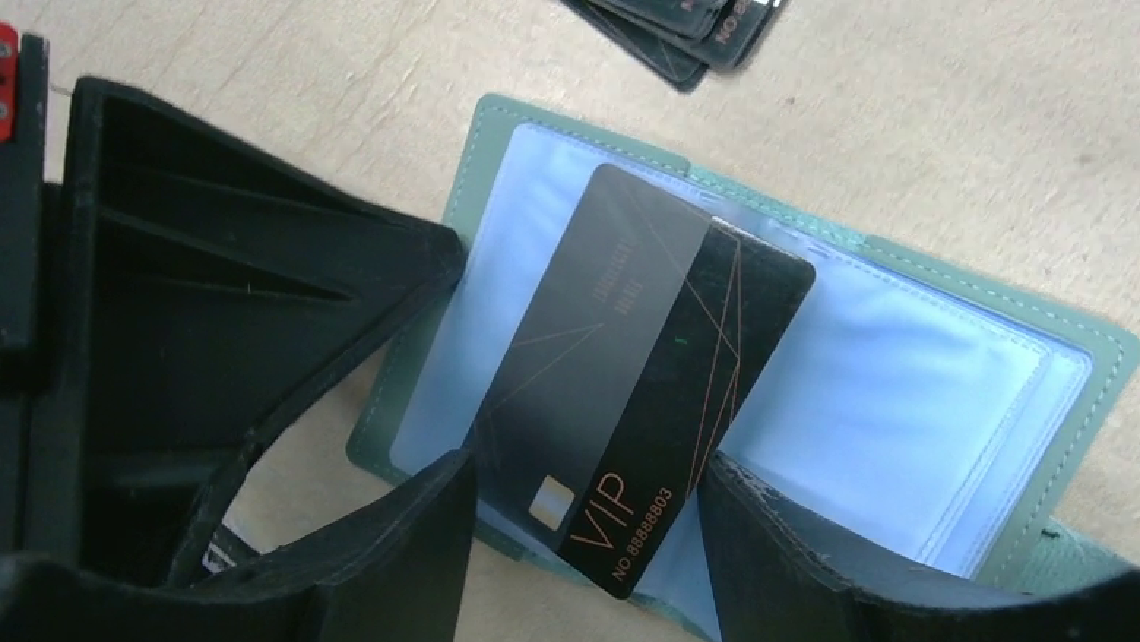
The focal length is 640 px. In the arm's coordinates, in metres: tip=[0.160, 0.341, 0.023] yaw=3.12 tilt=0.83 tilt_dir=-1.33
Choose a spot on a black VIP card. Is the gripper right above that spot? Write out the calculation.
Black VIP card: pixel (670, 296)
Spot straight below the gripper: (589, 469)
Error right in the picture ≈ 0.020 m
Error up in the picture ≈ 0.040 m
Picture right, in the arm's axes = (cos(yaw), sin(yaw)) = (cos(3.12), sin(3.12)) = (-1.000, 0.022)
Picture up, in the arm's axes = (-sin(yaw), cos(yaw)) = (-0.022, -1.000)
Move = error right · picture right + error up · picture up = 0.020 · (-1.000, 0.022) + 0.040 · (-0.022, -1.000) = (-0.021, -0.040) m
New position = tip + move = (0.160, 0.341) + (-0.021, -0.040) = (0.139, 0.301) m
Distance to move = √((-0.021)² + (-0.040)²) = 0.045 m
Lined up (within 0.02 m)? 0.045 ≥ 0.02, so no
